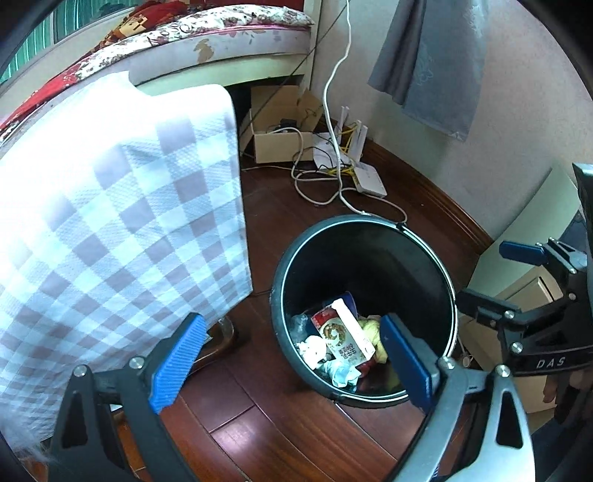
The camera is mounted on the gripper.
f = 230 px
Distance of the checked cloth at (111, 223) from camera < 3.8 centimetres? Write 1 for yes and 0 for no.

0

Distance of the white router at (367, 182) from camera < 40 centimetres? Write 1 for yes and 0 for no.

0

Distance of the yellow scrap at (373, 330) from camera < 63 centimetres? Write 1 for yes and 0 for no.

1

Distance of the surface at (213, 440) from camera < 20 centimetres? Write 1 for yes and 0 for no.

0

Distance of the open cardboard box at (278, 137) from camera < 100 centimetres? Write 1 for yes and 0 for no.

1

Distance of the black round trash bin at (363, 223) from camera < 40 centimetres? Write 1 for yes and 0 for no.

1

